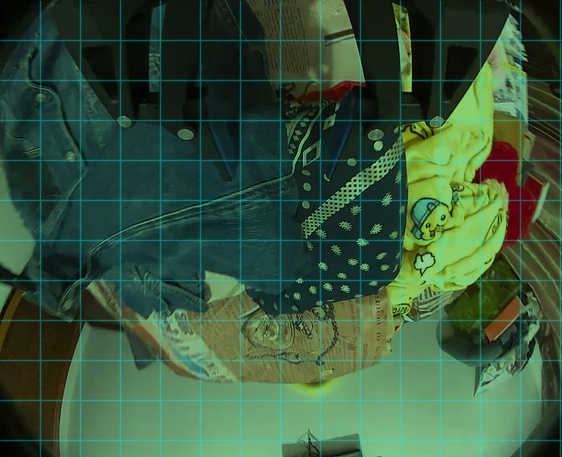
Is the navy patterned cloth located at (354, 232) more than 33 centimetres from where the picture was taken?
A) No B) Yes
A)
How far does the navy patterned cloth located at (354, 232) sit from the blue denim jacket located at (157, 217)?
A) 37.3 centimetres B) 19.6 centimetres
B)
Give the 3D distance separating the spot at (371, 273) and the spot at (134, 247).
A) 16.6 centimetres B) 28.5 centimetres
B)
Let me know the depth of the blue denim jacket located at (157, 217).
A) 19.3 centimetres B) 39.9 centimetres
A)
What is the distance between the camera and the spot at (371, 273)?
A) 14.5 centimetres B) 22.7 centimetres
B)
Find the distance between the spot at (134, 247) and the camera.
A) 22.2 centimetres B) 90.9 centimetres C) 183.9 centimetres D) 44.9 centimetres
A)
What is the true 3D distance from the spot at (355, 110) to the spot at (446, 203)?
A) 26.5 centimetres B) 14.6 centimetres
A)
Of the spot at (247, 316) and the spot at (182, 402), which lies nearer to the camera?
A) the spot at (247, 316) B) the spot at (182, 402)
A)
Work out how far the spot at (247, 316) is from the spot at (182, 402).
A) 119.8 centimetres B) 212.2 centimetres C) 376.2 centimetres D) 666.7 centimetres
A)
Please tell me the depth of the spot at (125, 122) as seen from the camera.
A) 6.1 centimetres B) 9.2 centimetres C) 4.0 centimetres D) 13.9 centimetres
A)
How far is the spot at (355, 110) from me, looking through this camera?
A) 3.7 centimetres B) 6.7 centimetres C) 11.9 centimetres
B)
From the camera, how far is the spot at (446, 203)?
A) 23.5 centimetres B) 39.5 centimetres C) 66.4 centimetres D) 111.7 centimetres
A)
